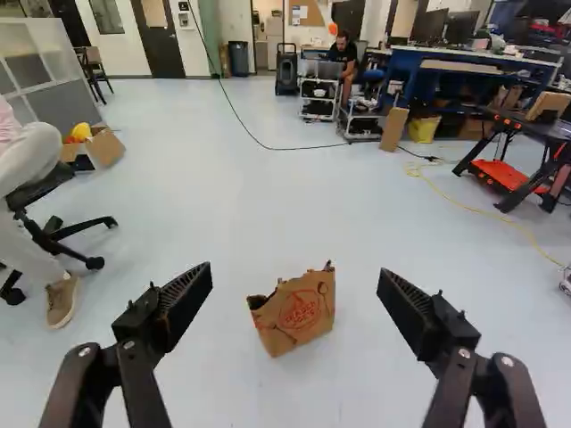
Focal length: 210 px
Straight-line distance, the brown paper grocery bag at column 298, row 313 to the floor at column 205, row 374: 43 cm.
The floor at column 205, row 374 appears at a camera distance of 82 cm.
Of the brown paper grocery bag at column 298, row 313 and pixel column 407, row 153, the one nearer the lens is the brown paper grocery bag at column 298, row 313.
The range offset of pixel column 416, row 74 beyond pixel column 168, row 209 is 78 cm.
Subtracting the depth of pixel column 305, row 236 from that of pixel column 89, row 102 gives 95 cm.
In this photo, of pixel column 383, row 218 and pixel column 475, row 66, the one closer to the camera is pixel column 383, row 218.
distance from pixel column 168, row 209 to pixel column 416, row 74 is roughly 291 cm
